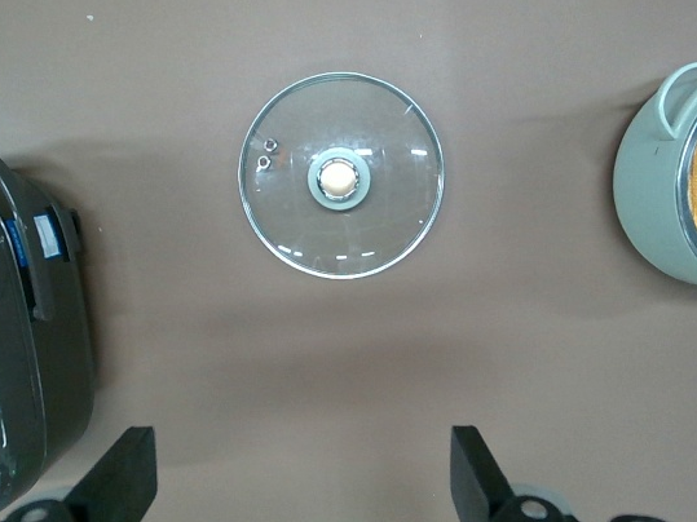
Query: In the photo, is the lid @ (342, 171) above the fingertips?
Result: Yes.
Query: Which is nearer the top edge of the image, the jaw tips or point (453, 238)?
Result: Point (453, 238).
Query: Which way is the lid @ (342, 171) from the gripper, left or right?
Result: Right.
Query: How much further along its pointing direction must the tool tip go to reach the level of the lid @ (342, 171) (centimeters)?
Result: Approximately 38.8 centimeters.
